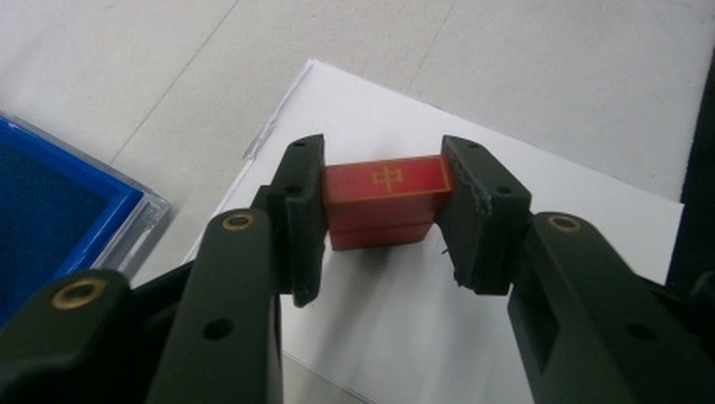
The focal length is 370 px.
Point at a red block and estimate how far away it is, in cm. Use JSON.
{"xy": [383, 201], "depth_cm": 9.9}
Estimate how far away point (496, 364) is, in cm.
11.5
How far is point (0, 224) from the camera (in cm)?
12.2
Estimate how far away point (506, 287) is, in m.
0.09
